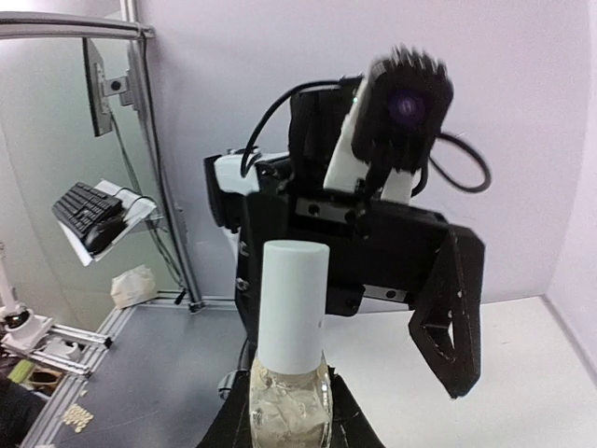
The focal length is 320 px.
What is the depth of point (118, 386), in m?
0.62
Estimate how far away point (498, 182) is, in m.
0.64
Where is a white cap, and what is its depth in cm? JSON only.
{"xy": [295, 265], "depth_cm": 7.4}
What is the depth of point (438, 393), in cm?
55.2
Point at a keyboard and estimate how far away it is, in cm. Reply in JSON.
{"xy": [86, 205], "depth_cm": 72.9}
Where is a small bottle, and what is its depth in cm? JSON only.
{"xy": [291, 406], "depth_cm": 7.0}
